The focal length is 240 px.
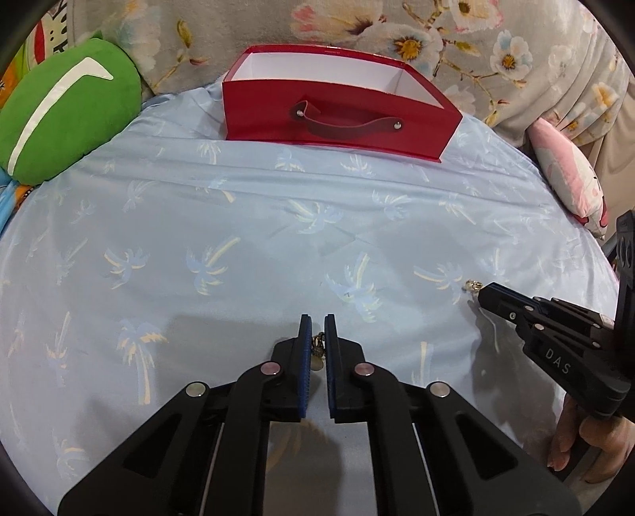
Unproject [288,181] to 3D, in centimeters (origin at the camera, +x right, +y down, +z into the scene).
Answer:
(-2.9, -7.6, 23.2)

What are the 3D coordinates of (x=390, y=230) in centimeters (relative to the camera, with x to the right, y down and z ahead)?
(6.4, -2.4, 20.9)

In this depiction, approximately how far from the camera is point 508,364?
0.138 meters

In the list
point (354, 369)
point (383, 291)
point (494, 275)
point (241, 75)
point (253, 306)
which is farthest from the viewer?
point (241, 75)

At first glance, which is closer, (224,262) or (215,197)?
(224,262)

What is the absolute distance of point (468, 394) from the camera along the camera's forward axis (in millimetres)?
124

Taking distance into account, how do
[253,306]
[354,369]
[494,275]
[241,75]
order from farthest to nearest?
[241,75] > [494,275] > [253,306] > [354,369]

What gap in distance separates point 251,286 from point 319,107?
229 millimetres

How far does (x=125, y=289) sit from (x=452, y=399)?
0.200 m

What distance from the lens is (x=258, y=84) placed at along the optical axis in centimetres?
22.1

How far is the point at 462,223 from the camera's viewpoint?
23.8 centimetres

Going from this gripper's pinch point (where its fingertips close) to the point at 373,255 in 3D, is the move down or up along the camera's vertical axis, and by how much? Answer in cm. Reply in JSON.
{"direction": "up", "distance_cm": 3.6}

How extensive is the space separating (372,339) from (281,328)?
0.057 m

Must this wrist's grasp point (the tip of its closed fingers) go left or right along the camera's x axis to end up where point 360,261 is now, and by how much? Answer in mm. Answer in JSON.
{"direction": "right", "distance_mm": 33}

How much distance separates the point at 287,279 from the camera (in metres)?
0.165

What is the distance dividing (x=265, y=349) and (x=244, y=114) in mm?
267

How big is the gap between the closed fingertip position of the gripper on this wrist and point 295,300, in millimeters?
30

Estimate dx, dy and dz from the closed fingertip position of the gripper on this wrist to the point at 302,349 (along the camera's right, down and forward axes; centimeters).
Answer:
(-0.6, 0.0, -4.2)

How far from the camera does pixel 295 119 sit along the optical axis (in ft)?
0.884

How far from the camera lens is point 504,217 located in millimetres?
270

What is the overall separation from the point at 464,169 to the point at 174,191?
1.382 ft

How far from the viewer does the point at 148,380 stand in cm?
10.6

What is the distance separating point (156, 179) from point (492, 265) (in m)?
0.369

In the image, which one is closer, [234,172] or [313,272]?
[313,272]

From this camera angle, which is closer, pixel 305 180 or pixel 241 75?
pixel 305 180

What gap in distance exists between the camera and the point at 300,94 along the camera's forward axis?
0.240 m

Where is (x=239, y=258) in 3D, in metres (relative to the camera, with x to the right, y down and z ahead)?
(-0.056, 0.001, 0.170)
